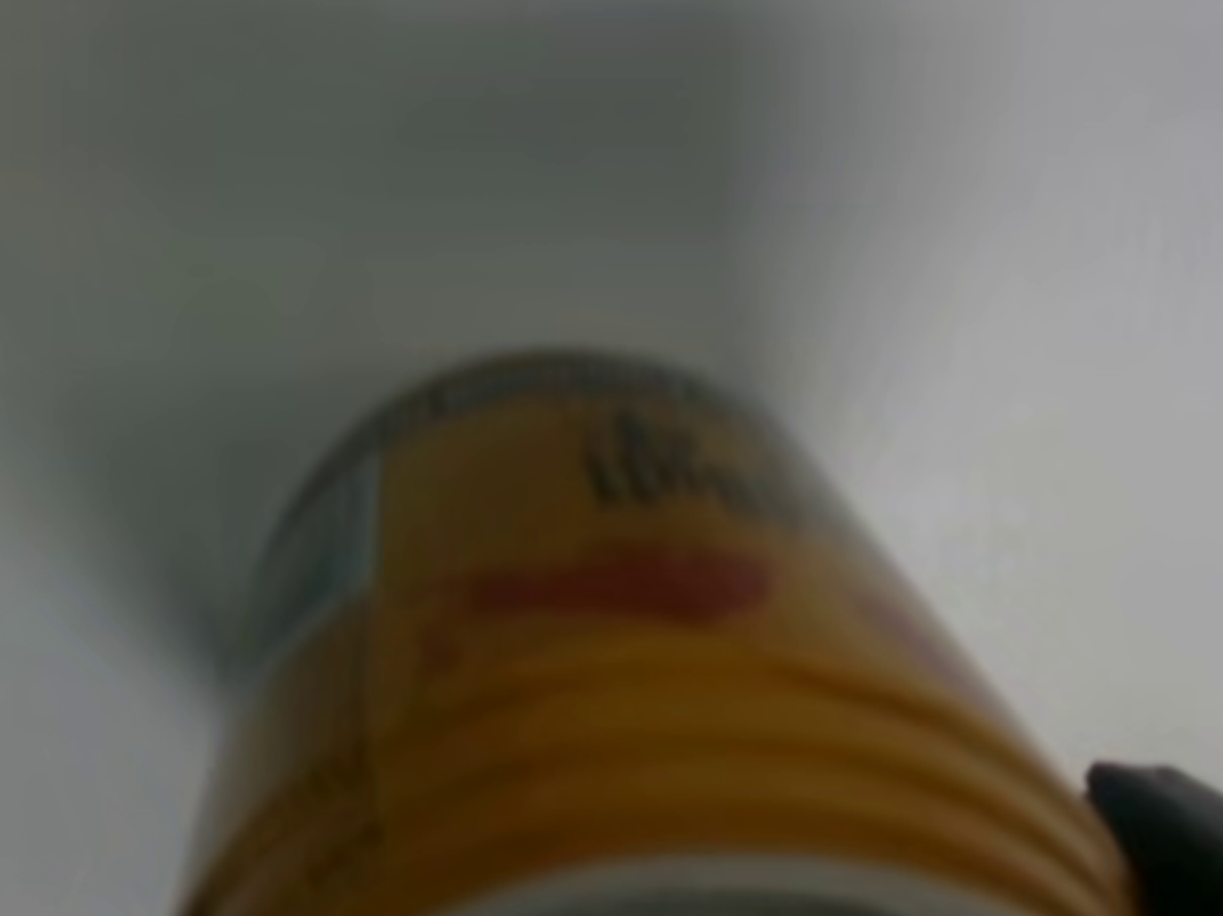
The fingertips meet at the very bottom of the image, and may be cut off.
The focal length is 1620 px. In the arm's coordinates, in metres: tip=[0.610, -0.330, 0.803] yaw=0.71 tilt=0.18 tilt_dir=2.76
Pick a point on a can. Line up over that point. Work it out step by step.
Can: pixel (594, 903)
Going straight down, the gripper lands at: (438, 637)
Error right in the image: about 0.009 m
Error up in the image: about 0.017 m, after correcting for the viewing angle (in raw pixels, the point is below the landing spot)
Image right, in the arm's axes = (cos(yaw), sin(yaw)) = (cos(0.71), sin(0.71)) = (0.758, 0.652)
Image up, in the arm's axes = (-sin(yaw), cos(yaw)) = (-0.652, 0.758)
Move = error right * image right + error up * image up = 0.009 * (0.758, 0.652) + 0.017 * (-0.652, 0.758) = (-0.004, 0.019) m
Goal = tip + move = (0.610, -0.330) + (-0.004, 0.019) = (0.606, -0.311) m
Distance to move = sqrt((-0.004)^2 + 0.019^2) = 0.019 m
Lined up already (within 0.02 m)? 0.019 < 0.02, so yes
